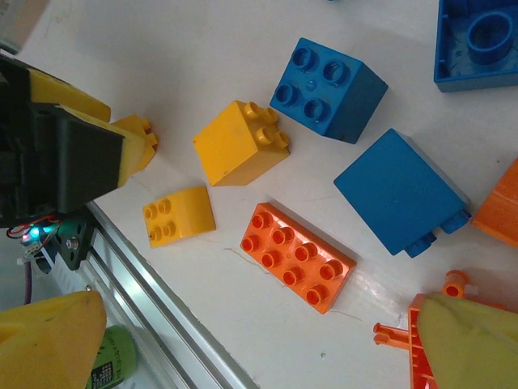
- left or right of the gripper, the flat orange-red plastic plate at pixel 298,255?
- Right.
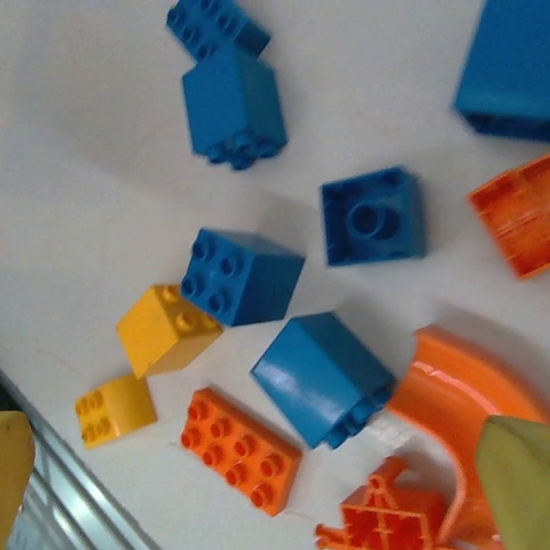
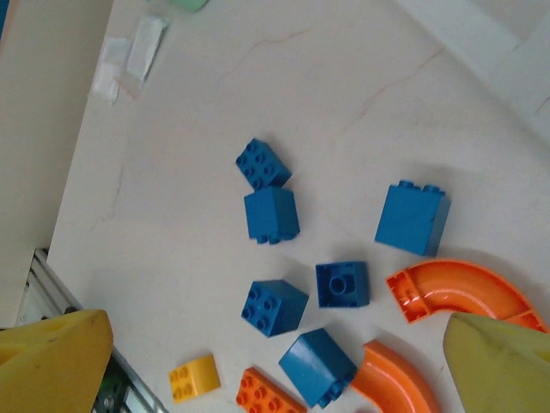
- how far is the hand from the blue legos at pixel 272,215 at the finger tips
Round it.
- 18 centimeters.
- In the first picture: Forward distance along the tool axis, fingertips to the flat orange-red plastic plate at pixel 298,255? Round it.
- 7 centimeters.
